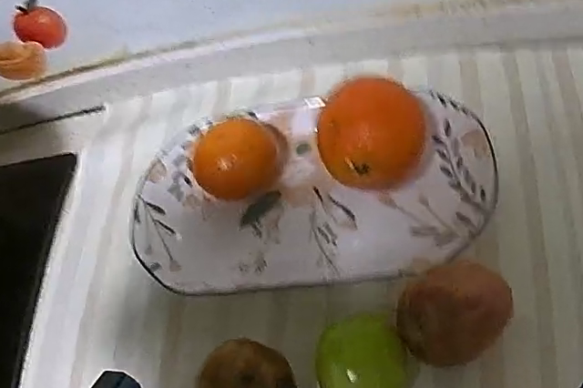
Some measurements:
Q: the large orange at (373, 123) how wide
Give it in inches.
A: Approx. 2.9 inches.
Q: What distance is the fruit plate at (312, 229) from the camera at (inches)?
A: Approx. 16.2 inches.
